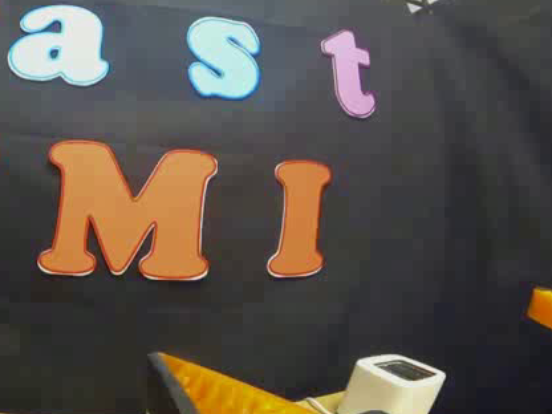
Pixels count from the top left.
**Question:** How far is the spot at pixel [69, 259] from me, looking through this camera? Answer in a sentence.
**Answer:** In camera coordinates, the spot at pixel [69, 259] has a depth of 0.746 m.

**Question:** which one closer to camera, the spot at pixel [358, 284] or the spot at pixel [243, 235]? Answer in a sentence.
**Answer:** Checking the spot at pixel [358, 284] against the spot at pixel [243, 235], the one with less depth is the spot at pixel [243, 235].

**Question:** Which of the two, the spot at pixel [126, 153] or the spot at pixel [264, 365], is further from the camera? Answer in a sentence.
**Answer:** From the camera's viewpoint, the farther of the spot at pixel [126, 153] and the spot at pixel [264, 365] is the spot at pixel [264, 365].

**Question:** please estimate depth for the spot at pixel [155, 108]
Answer in a sentence.
**Answer:** From the lens, the spot at pixel [155, 108] is about 0.814 m away.

**Question:** How far away does the spot at pixel [230, 57] sit from the point where this was shot? Answer in a sentence.
**Answer:** The scene depth at the spot at pixel [230, 57] is 0.889 m.

**Question:** how far between the spot at pixel [69, 259] and the spot at pixel [155, 108]
Answer in a sentence.
**Answer:** The Euclidean distance from the spot at pixel [69, 259] to the spot at pixel [155, 108] measures 0.388 m.

**Question:** Give the 3D distance separating the spot at pixel [126, 153] and the spot at pixel [230, 57]. Reply in plain English.
**Answer:** Straight-line distance, the spot at pixel [126, 153] to the spot at pixel [230, 57]: 0.339 m.

